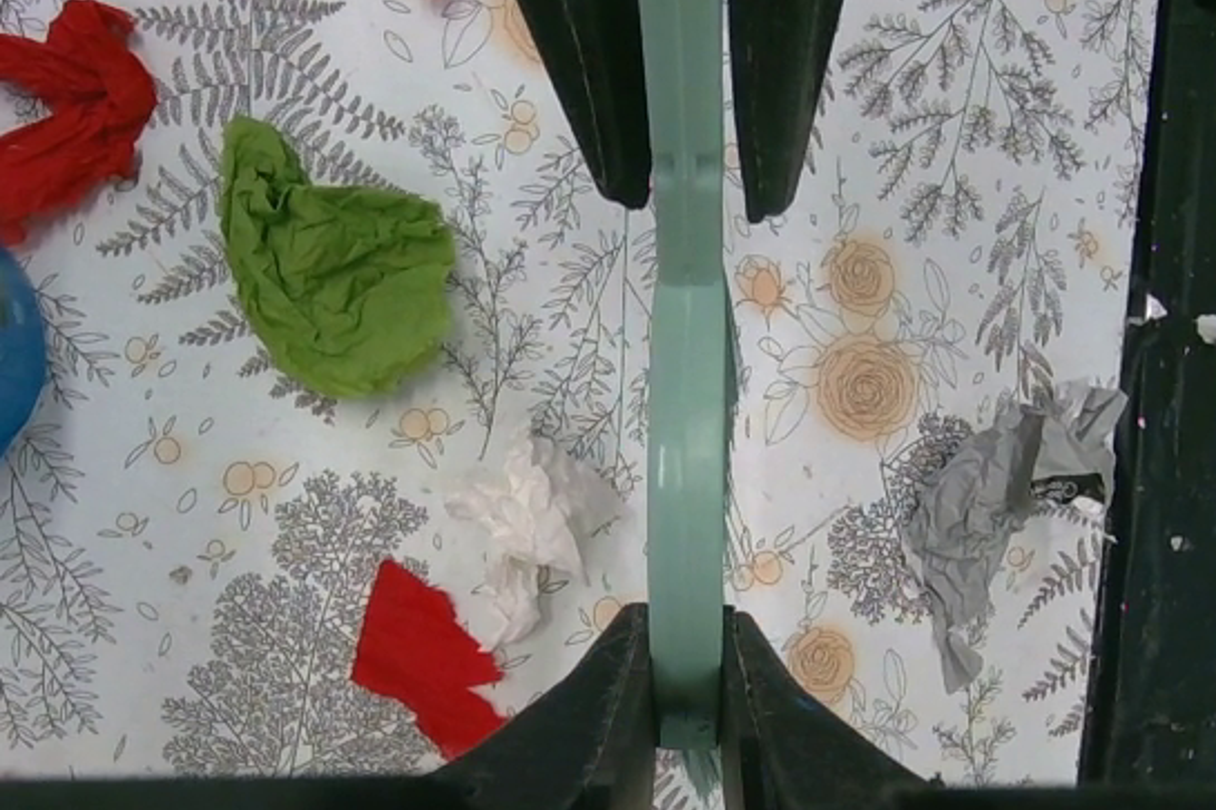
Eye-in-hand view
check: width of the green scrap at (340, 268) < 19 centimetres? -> Yep.
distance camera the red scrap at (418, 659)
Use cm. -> 30.1 centimetres.
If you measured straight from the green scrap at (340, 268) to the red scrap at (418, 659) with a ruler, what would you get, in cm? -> 13.2 centimetres.
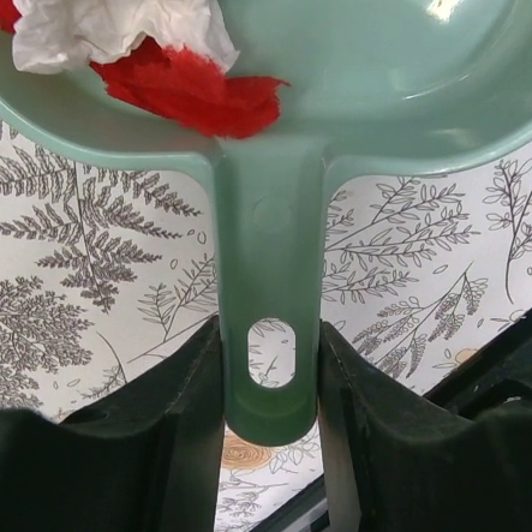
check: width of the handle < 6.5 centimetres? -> Yep.
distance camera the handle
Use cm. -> 11.0 centimetres.
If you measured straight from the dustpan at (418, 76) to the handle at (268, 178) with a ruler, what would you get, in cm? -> 5.0 centimetres.
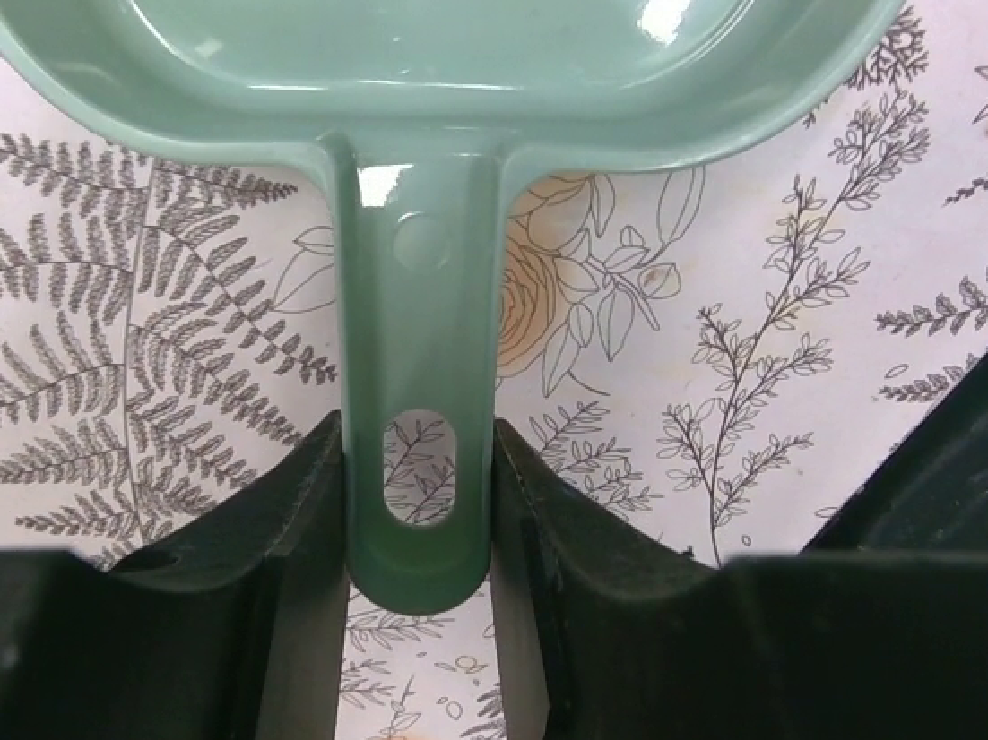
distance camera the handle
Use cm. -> 11.2 centimetres.
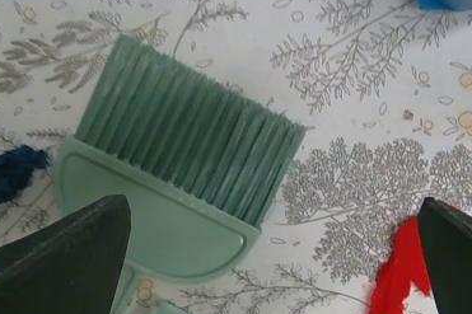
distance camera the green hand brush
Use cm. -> 28.5 centimetres.
